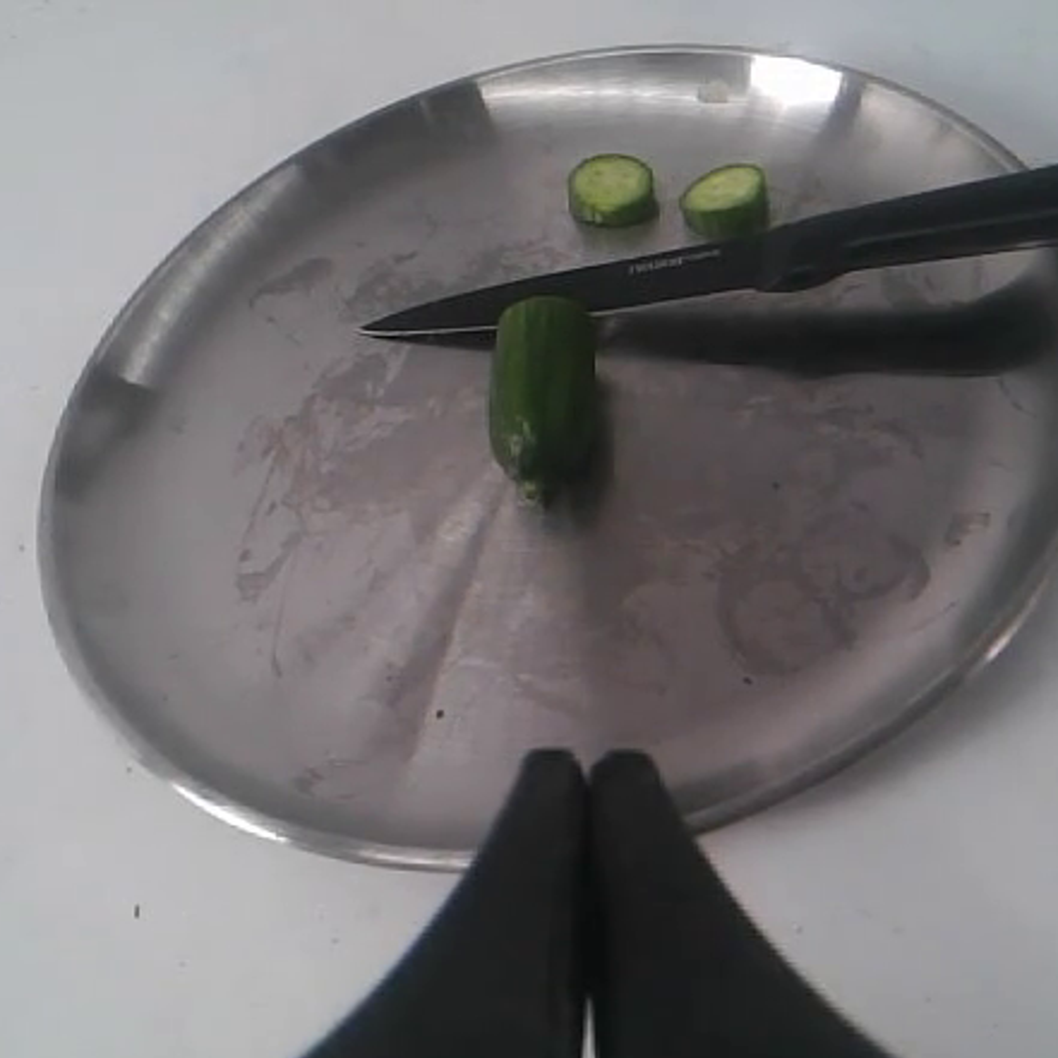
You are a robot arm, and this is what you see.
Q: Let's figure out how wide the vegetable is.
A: 2.5 cm
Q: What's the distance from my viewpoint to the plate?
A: 31.5 cm
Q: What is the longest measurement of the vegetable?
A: 5.1 cm
